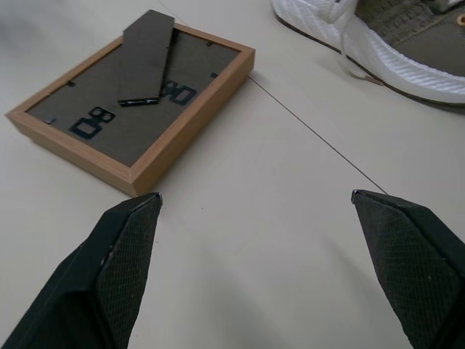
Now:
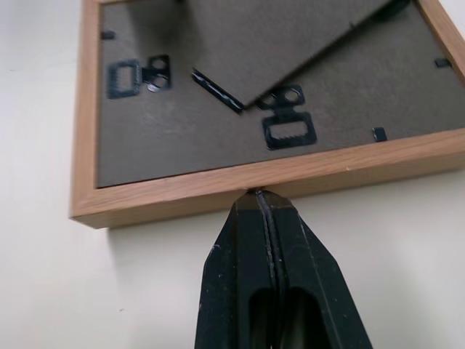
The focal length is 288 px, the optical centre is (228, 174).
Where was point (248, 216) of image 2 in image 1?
on the gripper
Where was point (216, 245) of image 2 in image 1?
on the gripper
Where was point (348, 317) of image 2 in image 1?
on the gripper
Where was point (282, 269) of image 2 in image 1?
on the gripper
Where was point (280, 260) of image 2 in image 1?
on the gripper
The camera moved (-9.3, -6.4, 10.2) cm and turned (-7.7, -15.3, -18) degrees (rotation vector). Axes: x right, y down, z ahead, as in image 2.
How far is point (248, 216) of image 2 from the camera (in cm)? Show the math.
Same point in image 1: it moves with the camera, so can't triangulate
Depth ≈ 7.3 cm
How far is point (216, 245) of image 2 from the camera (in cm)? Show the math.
Same point in image 1: it moves with the camera, so can't triangulate
Depth ≈ 7.0 cm
